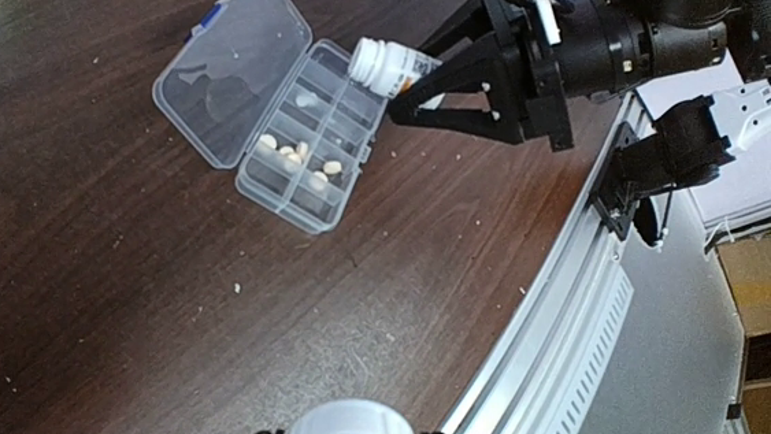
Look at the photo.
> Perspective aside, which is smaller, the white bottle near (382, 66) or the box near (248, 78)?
the white bottle
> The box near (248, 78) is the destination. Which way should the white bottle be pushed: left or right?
left
